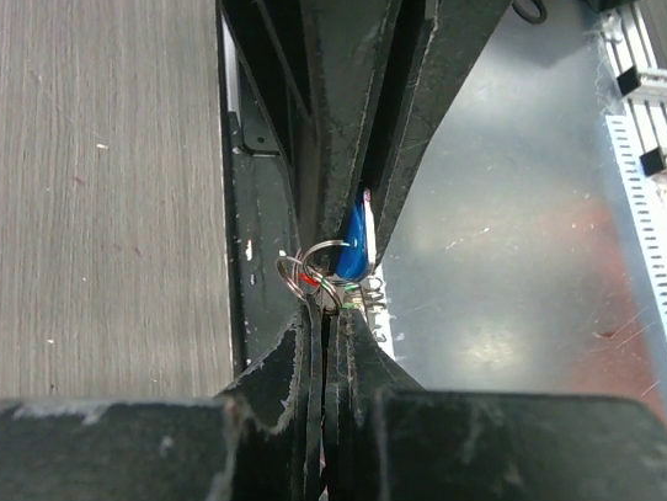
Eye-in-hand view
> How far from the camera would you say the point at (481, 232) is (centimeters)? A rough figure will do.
49cm
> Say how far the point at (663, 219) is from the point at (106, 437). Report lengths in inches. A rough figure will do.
27in
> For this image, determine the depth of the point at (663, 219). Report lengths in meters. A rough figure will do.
0.58m
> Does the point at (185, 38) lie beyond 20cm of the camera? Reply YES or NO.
YES
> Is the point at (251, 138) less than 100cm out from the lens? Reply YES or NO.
YES
